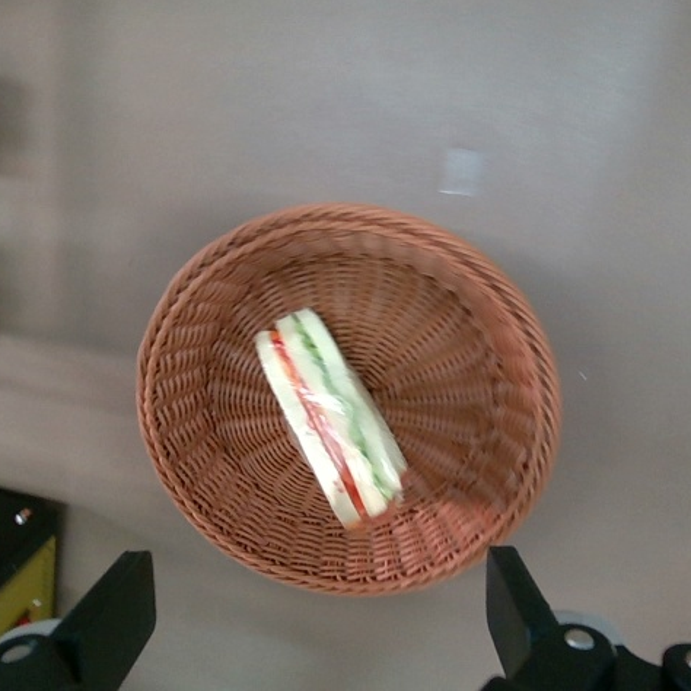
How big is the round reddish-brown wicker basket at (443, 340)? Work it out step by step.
Physical size ≈ 29.3 cm
Edge pixels: (137, 399), (559, 399)
Apparent size = 559 - 137 = 422 px
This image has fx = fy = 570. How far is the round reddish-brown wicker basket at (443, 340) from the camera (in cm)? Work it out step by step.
Distance = focal length × physical size / apparent size = 570 × 29.3 / 422 = 39.6 cm
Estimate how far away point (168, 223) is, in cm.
42.2
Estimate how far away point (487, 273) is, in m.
0.354
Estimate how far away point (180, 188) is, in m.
0.414
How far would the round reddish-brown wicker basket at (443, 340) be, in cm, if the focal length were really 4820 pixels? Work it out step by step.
Distance = focal length × physical size / apparent size = 4820 × 29.3 / 422 = 334.7 cm
